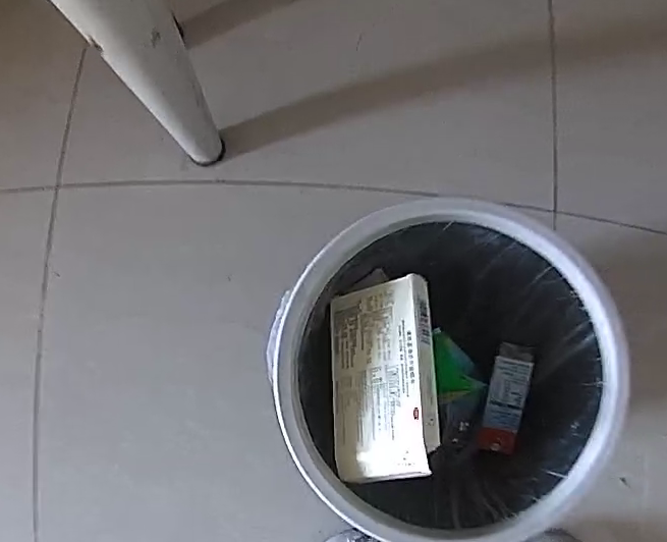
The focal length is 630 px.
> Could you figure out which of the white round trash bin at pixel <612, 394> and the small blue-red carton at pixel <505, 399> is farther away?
the small blue-red carton
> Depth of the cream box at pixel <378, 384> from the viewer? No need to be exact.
41cm
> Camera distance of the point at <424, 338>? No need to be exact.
42cm
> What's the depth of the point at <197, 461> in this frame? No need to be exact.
66cm
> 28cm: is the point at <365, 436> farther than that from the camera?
yes
